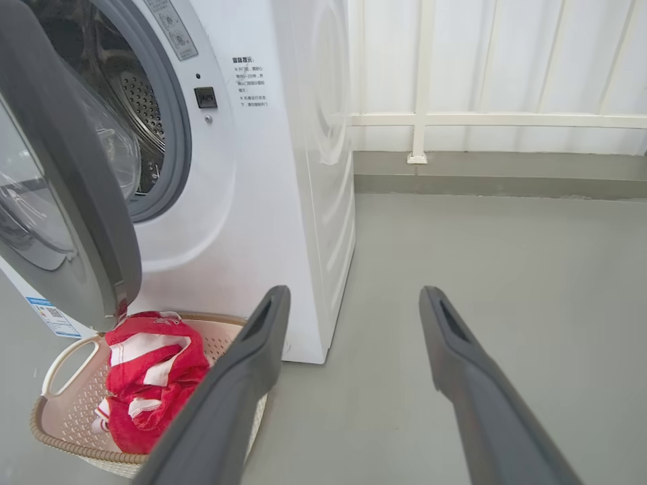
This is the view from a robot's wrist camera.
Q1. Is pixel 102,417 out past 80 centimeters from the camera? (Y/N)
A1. N

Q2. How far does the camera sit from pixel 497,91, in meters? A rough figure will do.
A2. Around 1.18 meters

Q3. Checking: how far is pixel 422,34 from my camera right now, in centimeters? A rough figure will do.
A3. Around 110 centimeters

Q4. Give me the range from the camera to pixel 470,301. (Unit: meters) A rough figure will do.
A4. Around 0.74 meters

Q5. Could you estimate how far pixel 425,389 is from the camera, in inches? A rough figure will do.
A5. Around 22 inches

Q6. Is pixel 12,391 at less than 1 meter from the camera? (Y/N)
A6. Y

